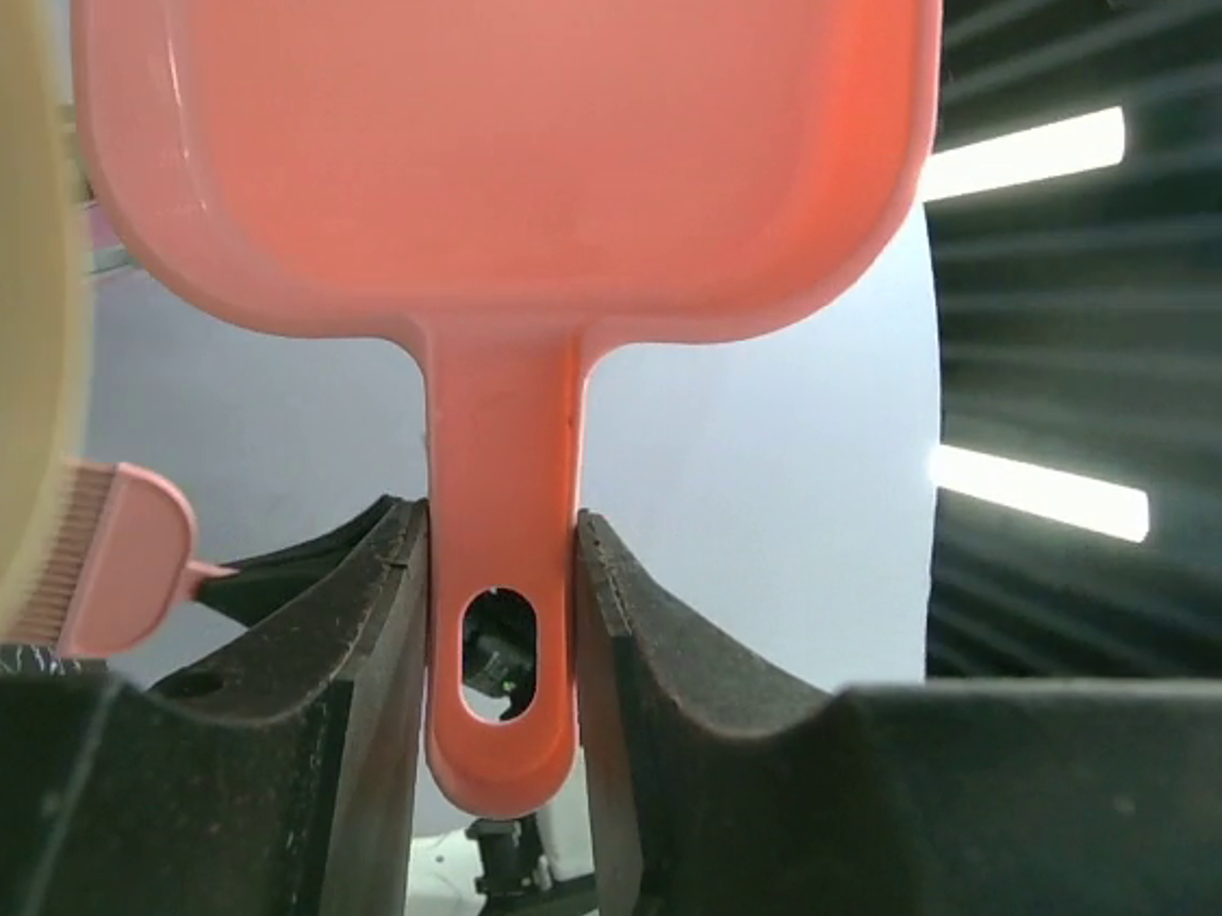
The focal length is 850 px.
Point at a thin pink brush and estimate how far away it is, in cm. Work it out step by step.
Location: (120, 567)
Opposite edges: (95, 657), (169, 483)
Size in pixels = sqrt((169 - 95)^2 + (657 - 483)^2) = 189 px
Real size ≈ 10.5 cm
Depth = focal length * real size / size in pixels = 850 * 10.5 / 189 = 47.2 cm
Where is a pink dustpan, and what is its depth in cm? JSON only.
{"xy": [506, 133], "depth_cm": 14.6}
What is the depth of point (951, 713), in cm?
3.3
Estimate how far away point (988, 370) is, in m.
2.486
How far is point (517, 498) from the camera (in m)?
0.139
